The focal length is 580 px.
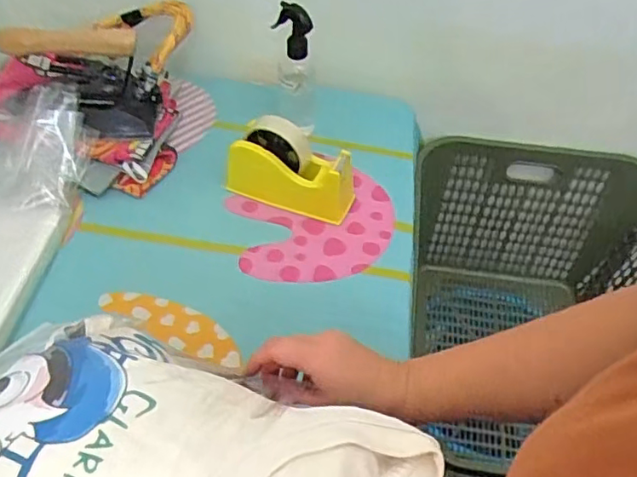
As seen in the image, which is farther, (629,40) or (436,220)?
(436,220)

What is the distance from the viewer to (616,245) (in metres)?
1.080

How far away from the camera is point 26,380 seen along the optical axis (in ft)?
1.282

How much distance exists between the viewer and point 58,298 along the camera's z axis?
2.118 feet

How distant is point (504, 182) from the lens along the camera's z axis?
3.395ft

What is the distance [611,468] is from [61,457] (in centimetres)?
29.0

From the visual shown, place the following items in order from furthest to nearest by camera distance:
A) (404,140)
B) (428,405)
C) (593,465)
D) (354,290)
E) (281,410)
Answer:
(404,140), (354,290), (428,405), (281,410), (593,465)

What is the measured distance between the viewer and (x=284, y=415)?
37.1cm

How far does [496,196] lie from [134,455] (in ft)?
2.856

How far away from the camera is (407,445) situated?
0.350 metres

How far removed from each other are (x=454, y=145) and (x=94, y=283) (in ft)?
2.033

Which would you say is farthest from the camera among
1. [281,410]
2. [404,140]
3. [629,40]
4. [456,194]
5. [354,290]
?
[456,194]

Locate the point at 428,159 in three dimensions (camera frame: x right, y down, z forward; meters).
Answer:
(0.194, -0.138, 1.013)

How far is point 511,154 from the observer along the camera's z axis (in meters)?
0.991

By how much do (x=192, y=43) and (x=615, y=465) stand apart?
796mm

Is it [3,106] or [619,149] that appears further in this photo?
[619,149]

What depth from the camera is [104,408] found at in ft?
1.168

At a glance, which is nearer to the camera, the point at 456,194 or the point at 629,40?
the point at 629,40

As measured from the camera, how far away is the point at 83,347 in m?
0.407

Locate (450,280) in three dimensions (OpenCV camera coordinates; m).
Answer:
(0.272, 0.087, 1.184)

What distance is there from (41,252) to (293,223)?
0.294m

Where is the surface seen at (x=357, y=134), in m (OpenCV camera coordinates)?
(0.060, -0.162, 0.897)
